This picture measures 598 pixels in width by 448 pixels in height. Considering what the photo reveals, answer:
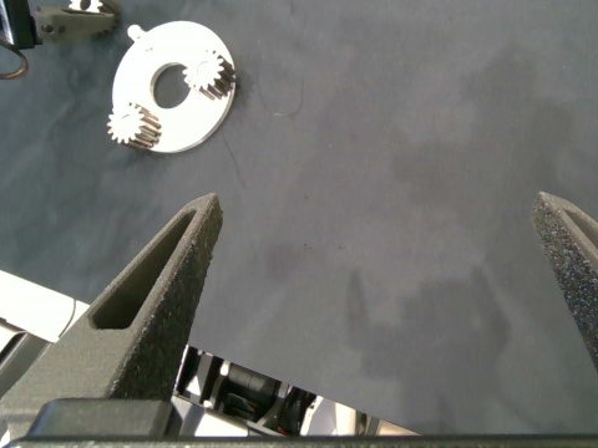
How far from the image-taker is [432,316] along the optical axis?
1.090 ft

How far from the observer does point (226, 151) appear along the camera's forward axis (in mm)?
409

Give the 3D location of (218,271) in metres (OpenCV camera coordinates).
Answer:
(-0.076, 0.046, 0.397)

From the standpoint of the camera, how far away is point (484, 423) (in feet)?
1.019

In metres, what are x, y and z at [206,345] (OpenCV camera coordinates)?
(-0.087, 0.115, 0.393)

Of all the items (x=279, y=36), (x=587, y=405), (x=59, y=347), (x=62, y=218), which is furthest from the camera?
(x=62, y=218)

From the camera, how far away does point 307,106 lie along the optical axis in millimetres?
388

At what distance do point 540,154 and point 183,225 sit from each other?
1.039ft

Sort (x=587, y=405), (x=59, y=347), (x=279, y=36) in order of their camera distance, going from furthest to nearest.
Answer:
(x=279, y=36)
(x=587, y=405)
(x=59, y=347)

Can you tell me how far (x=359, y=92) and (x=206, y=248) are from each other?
0.978ft

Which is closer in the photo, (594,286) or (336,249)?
(594,286)

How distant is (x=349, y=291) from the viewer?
0.356 meters

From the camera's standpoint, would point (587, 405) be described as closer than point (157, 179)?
Yes

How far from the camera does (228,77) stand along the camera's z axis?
0.389 m

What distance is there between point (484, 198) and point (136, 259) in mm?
304

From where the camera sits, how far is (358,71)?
0.376 m

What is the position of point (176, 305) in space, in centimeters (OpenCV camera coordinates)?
(-2.7, 1.8, 9.4)

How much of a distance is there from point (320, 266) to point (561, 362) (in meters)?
0.211

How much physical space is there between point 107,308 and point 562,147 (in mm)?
353

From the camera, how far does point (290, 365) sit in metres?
0.365

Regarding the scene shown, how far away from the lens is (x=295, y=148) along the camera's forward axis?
0.387 meters

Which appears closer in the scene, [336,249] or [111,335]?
[111,335]

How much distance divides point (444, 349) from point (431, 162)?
0.160 meters
